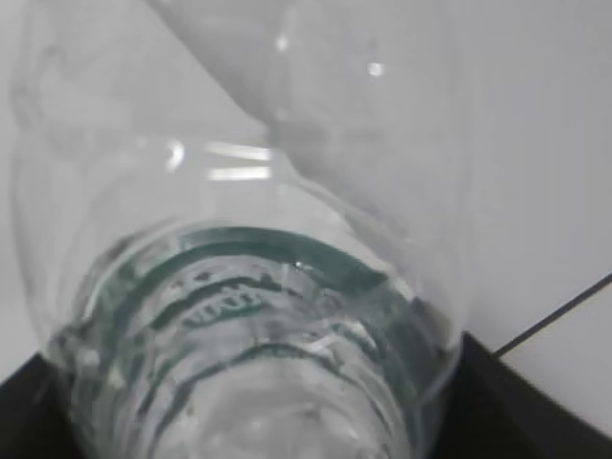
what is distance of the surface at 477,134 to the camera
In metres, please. 0.326 m or so.
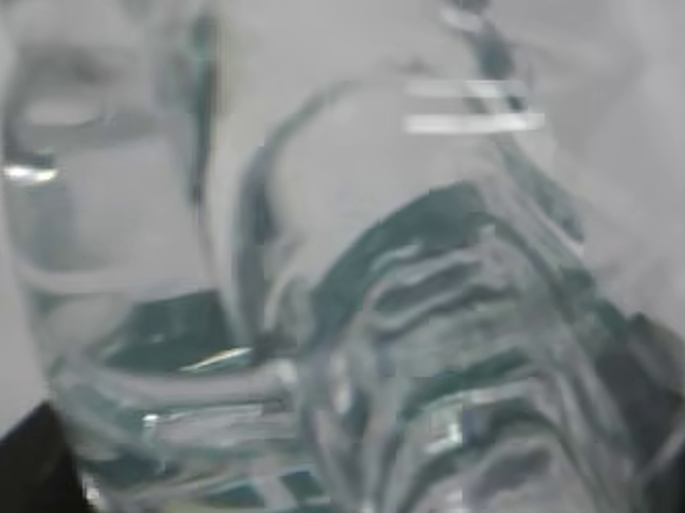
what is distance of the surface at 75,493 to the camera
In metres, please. 0.093 m or so.
